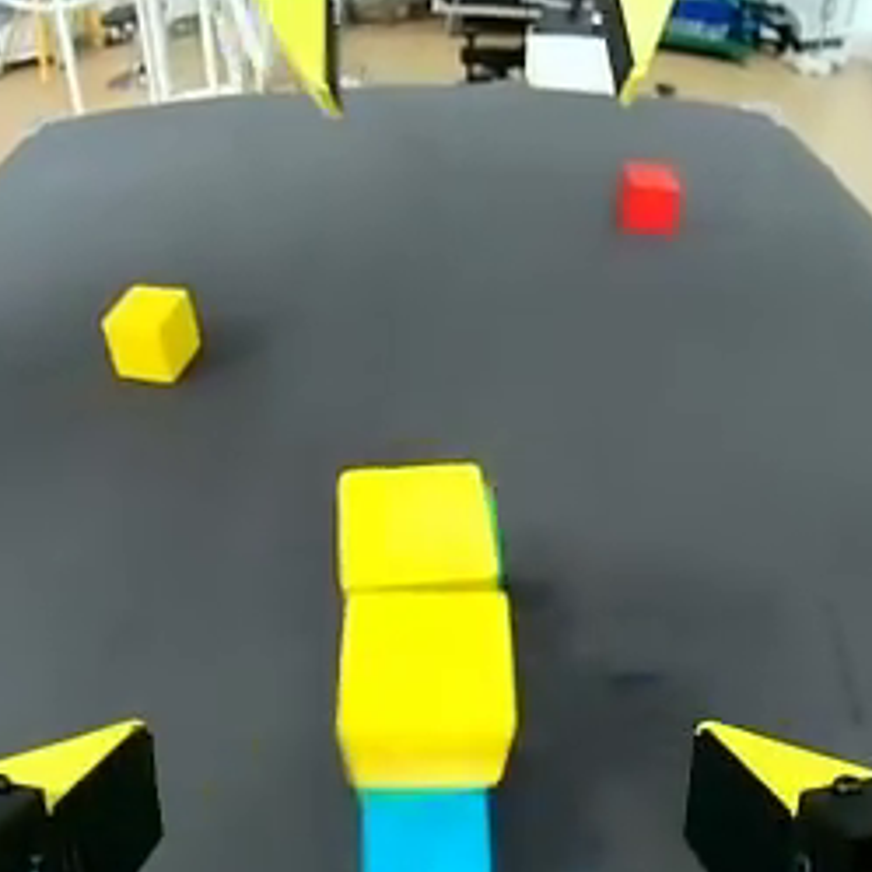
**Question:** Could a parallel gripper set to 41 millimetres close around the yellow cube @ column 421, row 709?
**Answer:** yes

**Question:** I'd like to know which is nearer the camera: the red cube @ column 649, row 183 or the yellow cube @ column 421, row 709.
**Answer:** the yellow cube

